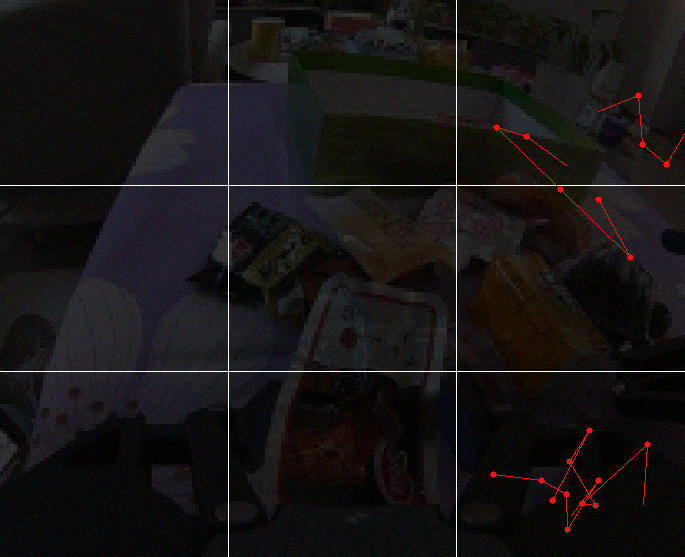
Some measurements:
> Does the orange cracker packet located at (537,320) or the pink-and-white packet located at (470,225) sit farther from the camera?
the pink-and-white packet
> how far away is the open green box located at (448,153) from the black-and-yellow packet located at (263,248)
~7 inches
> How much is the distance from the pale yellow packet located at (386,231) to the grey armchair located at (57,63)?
~25 inches
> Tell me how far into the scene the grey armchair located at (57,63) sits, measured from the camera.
~19 inches
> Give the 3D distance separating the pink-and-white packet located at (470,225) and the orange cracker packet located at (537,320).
~4 inches
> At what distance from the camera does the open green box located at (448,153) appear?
~12 inches
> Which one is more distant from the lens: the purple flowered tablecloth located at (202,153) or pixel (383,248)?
the purple flowered tablecloth located at (202,153)
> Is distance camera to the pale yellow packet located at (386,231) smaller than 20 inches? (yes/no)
yes
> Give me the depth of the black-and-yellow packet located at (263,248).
~9 inches
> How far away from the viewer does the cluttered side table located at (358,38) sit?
~40 inches
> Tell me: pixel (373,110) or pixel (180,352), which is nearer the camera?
pixel (180,352)
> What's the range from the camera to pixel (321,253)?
~9 inches
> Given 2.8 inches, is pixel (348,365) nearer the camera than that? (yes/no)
no
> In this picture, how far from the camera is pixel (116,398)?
~7 inches
